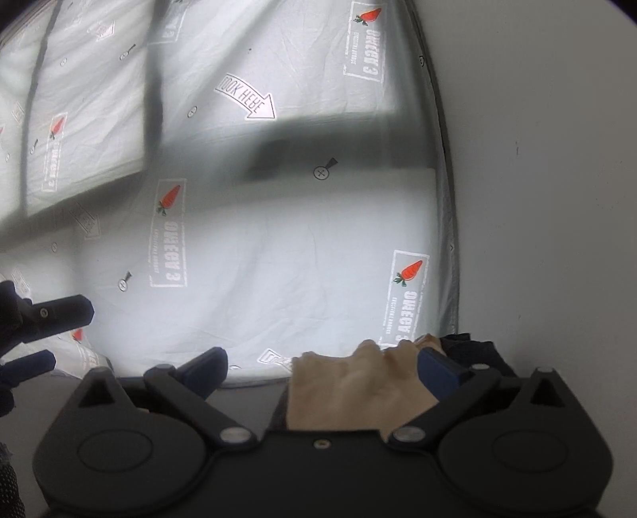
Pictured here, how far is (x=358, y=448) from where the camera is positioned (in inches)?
2.09

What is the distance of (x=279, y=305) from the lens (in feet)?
1.938

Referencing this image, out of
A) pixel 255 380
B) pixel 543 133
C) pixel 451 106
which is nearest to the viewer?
pixel 543 133

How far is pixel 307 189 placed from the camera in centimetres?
53.9

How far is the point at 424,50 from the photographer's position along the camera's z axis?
469mm

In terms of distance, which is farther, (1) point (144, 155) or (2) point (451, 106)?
(1) point (144, 155)

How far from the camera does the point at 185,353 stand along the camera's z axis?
611 millimetres

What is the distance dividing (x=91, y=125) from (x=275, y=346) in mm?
706

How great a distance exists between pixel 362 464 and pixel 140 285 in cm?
63.9

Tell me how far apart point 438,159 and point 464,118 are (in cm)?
11.6

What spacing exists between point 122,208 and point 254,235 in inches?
12.39

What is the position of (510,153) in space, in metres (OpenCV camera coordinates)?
(0.248, -0.167, 0.317)

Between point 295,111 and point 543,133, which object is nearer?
point 543,133

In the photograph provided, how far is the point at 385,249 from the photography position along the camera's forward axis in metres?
0.580

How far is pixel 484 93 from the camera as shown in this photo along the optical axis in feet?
1.104

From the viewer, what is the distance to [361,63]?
48.4cm

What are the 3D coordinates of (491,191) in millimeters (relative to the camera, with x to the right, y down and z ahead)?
(252, -131, 389)

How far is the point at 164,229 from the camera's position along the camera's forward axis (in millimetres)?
520

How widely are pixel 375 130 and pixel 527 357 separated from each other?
1.547 ft

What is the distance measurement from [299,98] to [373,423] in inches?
21.51

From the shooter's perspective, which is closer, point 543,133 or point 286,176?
point 543,133

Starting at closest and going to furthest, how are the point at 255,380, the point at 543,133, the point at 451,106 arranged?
the point at 543,133 < the point at 451,106 < the point at 255,380

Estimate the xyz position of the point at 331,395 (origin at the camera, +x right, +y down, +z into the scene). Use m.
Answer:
(0.005, 0.124, 0.298)
